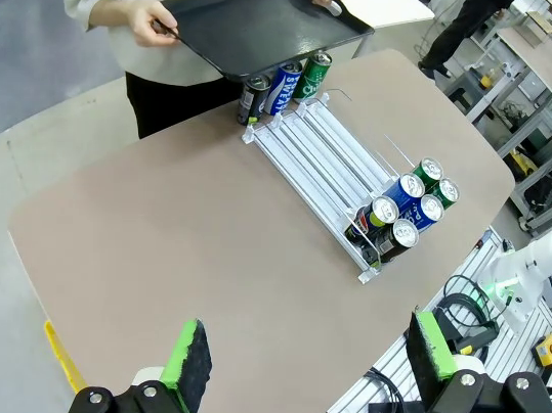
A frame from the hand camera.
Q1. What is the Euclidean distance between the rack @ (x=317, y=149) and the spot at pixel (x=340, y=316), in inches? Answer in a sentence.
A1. The direct distance between the rack @ (x=317, y=149) and the spot at pixel (x=340, y=316) works out to 13.9 inches.

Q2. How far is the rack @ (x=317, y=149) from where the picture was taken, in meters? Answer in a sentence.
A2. The camera sees the rack @ (x=317, y=149) at a depth of 0.784 meters.

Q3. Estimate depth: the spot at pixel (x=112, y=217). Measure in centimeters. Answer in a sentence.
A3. The spot at pixel (x=112, y=217) appears at a camera distance of 59.5 centimeters.

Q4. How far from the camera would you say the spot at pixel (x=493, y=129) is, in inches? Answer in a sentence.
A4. Measured from the camera, the spot at pixel (x=493, y=129) is 104.1 inches away.

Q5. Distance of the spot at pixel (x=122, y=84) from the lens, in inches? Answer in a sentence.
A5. From the viewpoint of this photo, the spot at pixel (x=122, y=84) is 73.1 inches away.

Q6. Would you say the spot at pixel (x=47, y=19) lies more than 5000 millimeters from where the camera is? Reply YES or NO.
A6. NO

